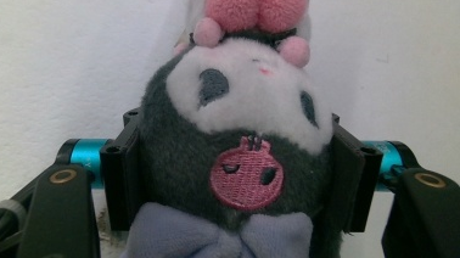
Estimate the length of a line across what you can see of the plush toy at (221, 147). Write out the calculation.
Physical span ≈ 4.8 cm
Edge pixels: (141, 147), (327, 147)
Apparent span = 327 − 141 = 186 px
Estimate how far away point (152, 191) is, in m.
0.066
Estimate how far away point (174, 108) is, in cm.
6.1
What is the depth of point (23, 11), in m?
0.140
